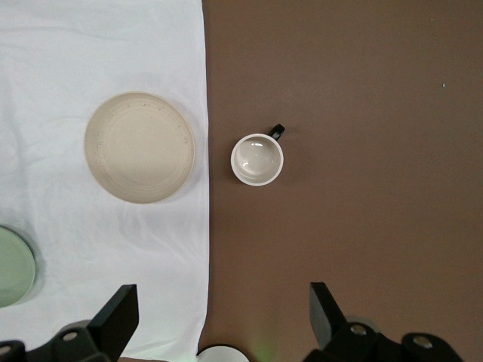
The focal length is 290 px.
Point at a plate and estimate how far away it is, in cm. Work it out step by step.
Location: (138, 141)
Opposite edges: (99, 107), (179, 187)
Size in pixels = √((179 - 99)² + (187 - 107)²) = 113 px
Actual size ≈ 22.6 cm
Distance from the camera = focal length × actual size / size in pixels = 290 × 22.6 / 113 = 58.0 cm
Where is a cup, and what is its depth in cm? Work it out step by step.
Location: (257, 154)
Opposite edges: (256, 185), (257, 133)
Size in pixels = √((257 - 256)² + (185 - 133)²) = 52 px
Actual size ≈ 10.5 cm
Distance from the camera = focal length × actual size / size in pixels = 290 × 10.5 / 52 = 58.6 cm
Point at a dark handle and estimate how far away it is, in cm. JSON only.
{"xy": [277, 131], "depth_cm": 57.7}
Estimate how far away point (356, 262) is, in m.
0.65
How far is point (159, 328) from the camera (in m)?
0.68
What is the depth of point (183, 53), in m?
0.57
